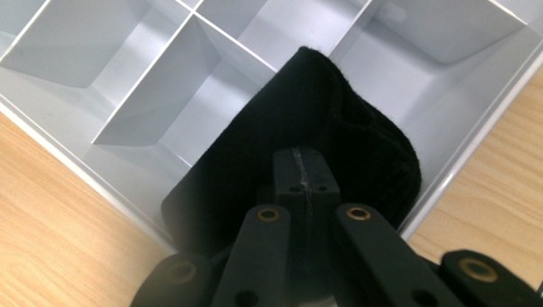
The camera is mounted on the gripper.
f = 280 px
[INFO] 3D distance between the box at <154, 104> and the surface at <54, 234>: 12 centimeters.
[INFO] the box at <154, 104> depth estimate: 15 centimeters.
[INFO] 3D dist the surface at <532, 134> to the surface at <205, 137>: 20 centimeters.
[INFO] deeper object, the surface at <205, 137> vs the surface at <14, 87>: The surface at <205, 137>.
